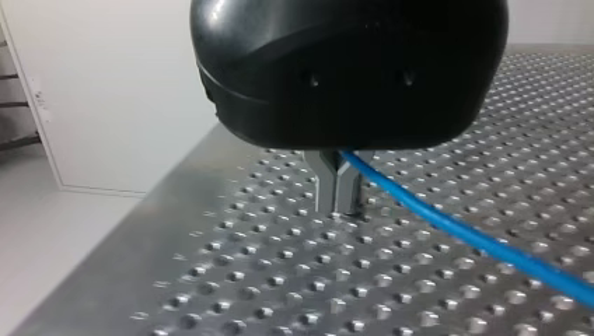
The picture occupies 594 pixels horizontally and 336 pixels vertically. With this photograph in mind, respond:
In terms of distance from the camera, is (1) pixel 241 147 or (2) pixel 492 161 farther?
(1) pixel 241 147

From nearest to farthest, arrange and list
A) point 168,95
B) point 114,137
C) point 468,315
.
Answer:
point 468,315, point 168,95, point 114,137

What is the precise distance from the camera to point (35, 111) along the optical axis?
1.410 metres

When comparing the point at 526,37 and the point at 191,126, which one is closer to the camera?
the point at 526,37

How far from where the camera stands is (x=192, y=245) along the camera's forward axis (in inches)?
9.09

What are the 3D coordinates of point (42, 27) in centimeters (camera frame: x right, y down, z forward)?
(-75.9, -45.2, 124.9)

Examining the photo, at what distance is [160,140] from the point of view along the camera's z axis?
4.538 feet

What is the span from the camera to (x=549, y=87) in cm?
45.1

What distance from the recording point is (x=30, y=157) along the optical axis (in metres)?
1.811

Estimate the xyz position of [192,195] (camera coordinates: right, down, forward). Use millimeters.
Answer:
(-71, 9, 275)

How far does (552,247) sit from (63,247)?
137.6cm

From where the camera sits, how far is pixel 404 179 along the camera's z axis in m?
0.288

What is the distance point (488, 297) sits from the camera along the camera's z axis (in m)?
0.195

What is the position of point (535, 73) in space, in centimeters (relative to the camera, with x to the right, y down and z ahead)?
(27.1, -12.5, 49.6)

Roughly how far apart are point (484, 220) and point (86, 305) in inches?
8.42

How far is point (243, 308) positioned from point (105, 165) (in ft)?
4.734

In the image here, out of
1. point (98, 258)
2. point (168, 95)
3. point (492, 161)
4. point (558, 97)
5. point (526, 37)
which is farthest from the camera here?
point (168, 95)

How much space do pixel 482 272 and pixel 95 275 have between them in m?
0.190

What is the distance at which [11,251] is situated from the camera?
1282 mm

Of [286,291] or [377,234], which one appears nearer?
[286,291]

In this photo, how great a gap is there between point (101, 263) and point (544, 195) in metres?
0.262

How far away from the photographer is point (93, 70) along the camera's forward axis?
50.99 inches

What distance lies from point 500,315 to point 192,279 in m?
0.142
